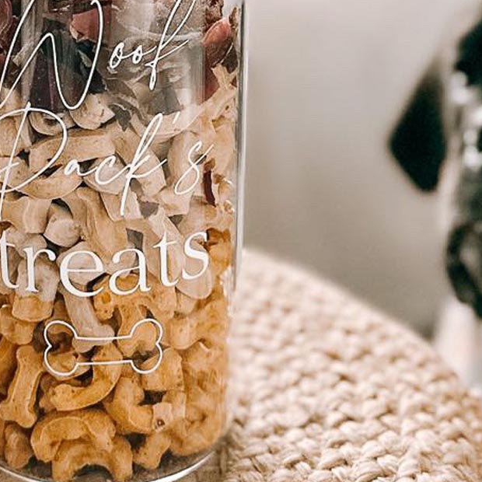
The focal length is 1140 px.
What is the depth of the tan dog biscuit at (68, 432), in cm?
55.9
